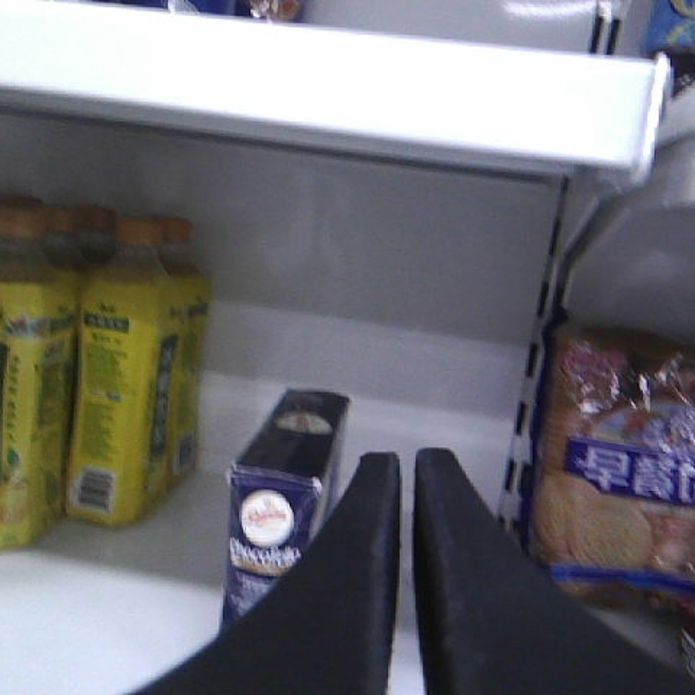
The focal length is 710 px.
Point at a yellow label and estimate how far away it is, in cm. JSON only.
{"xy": [129, 326], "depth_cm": 47.3}
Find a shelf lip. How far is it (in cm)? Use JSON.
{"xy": [537, 112], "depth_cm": 19.5}
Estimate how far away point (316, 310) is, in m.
0.583
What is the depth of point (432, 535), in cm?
8.9
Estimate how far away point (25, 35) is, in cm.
21.7
